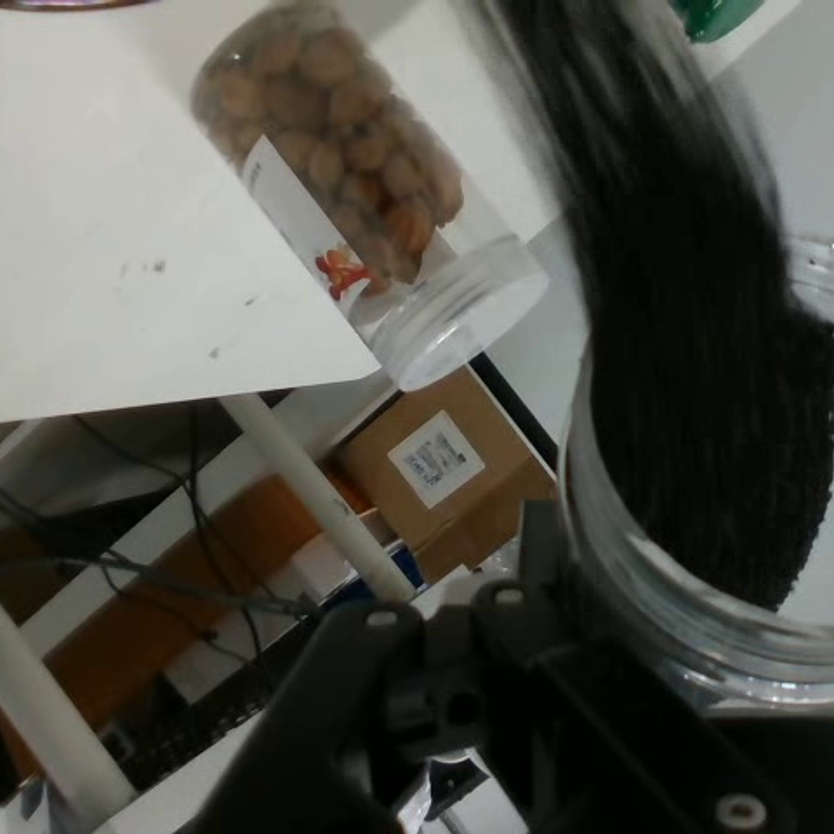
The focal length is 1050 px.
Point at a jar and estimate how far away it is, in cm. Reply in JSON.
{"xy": [339, 160], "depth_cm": 33.7}
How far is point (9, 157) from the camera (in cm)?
31.6
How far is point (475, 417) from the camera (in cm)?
136.1
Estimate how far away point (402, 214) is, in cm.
33.7
